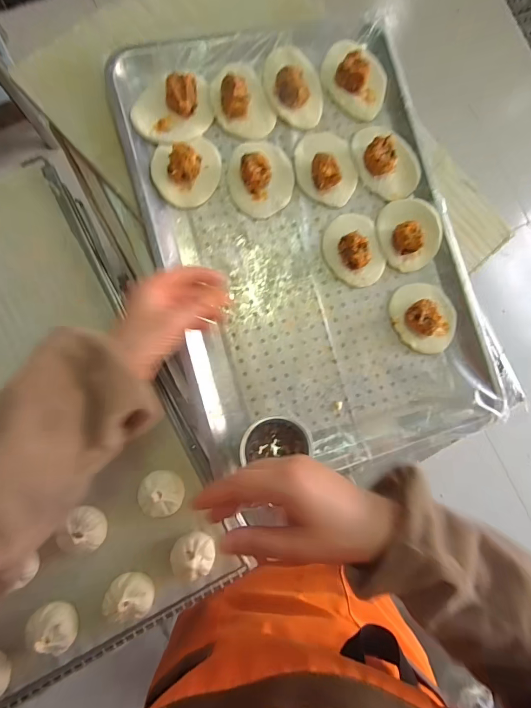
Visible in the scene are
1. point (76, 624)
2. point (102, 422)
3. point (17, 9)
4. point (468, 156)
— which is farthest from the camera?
point (468, 156)

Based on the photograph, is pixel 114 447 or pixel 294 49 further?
pixel 294 49

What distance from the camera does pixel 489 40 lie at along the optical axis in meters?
1.445

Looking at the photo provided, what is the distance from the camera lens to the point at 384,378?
479 millimetres

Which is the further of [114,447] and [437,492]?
[437,492]

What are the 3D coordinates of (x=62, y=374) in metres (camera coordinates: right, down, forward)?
(-0.145, 0.015, 0.256)

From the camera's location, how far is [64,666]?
17.27 inches

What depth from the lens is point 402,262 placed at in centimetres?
48.6

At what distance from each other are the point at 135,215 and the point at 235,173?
140 mm

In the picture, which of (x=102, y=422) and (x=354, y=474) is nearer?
(x=102, y=422)

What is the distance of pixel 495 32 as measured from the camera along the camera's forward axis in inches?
55.87

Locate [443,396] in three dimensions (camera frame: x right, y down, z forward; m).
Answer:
(0.234, 0.055, 0.475)

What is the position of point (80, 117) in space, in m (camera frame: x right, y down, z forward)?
(-0.230, -0.294, 0.442)

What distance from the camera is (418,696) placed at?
237 millimetres

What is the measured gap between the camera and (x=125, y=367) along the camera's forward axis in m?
0.276

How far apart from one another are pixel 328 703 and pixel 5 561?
0.212 m

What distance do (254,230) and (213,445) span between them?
27.7 centimetres

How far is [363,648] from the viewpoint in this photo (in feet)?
1.222

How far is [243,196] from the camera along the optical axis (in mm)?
464

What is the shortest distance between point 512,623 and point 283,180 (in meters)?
0.485

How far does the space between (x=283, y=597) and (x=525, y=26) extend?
2.042m

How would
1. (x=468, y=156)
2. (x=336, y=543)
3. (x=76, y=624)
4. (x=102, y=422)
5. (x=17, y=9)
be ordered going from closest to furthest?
(x=336, y=543) → (x=102, y=422) → (x=76, y=624) → (x=17, y=9) → (x=468, y=156)

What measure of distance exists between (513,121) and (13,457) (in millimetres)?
2037
